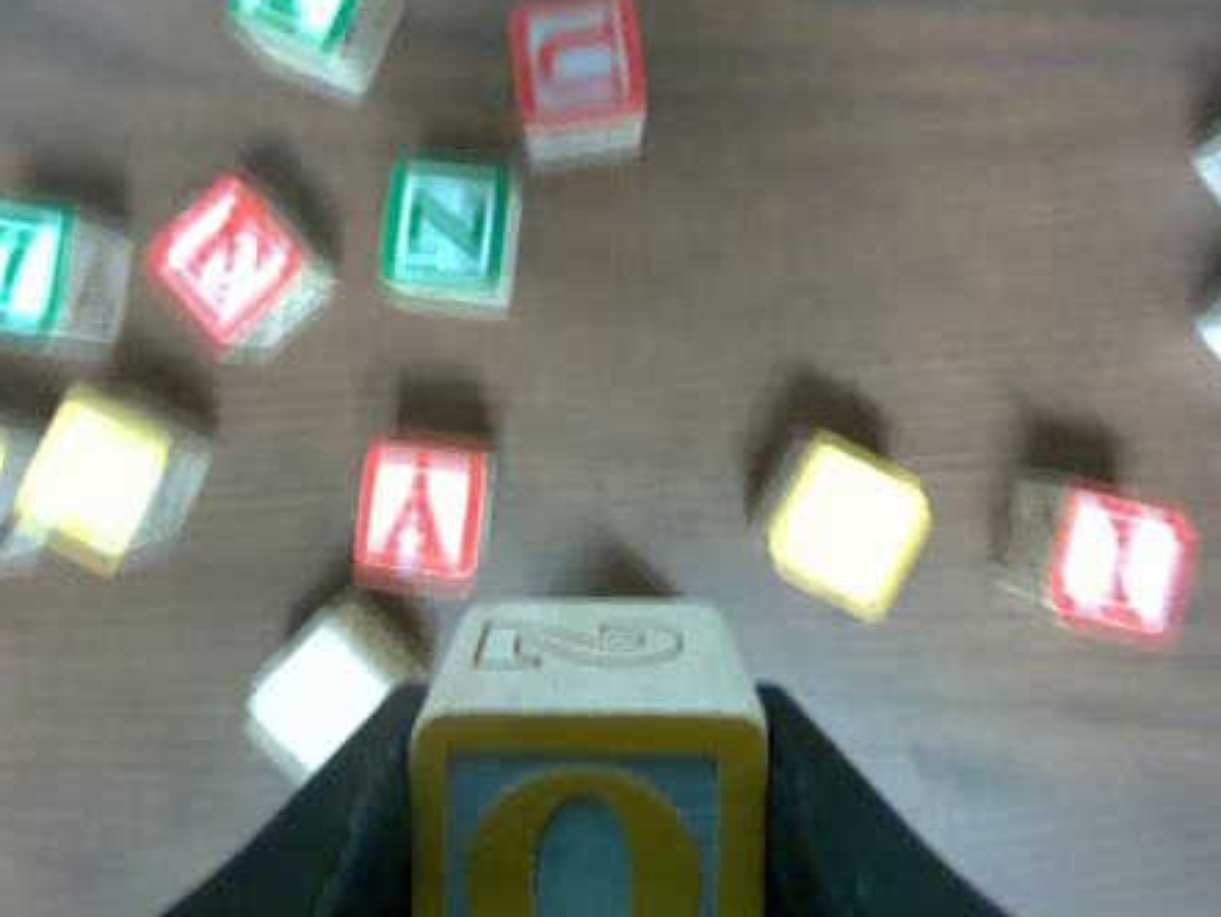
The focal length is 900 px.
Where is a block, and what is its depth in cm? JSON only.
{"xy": [587, 752], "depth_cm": 7.2}
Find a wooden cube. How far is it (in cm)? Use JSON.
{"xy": [34, 296], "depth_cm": 21.8}
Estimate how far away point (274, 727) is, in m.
0.219
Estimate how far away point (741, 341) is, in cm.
24.5
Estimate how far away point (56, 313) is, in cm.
21.8
